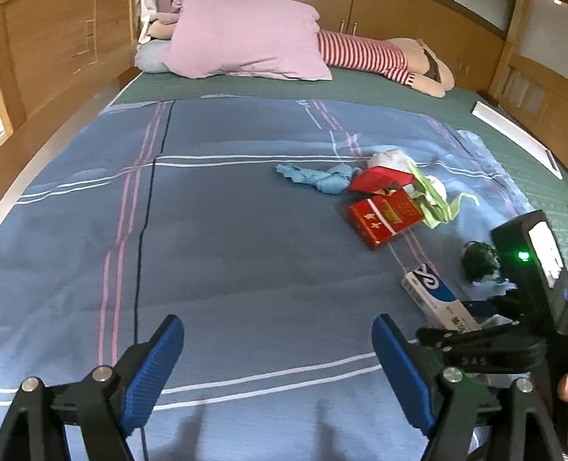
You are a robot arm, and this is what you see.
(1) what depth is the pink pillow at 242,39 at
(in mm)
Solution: 666
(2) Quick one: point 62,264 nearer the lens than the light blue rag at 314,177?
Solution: Yep.
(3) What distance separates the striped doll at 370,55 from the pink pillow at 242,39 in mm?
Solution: 514
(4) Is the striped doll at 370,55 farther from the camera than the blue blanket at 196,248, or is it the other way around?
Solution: striped doll
